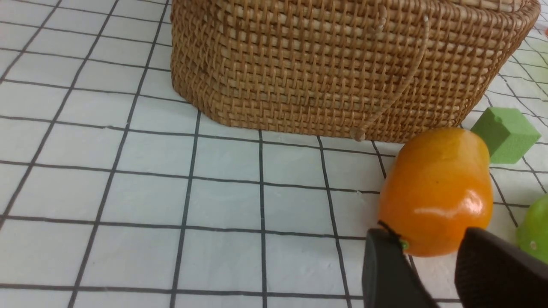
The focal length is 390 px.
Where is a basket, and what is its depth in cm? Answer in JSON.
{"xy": [321, 64], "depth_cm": 27.4}
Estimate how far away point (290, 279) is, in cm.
22.9
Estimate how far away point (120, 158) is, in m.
0.270
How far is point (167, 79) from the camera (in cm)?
33.8
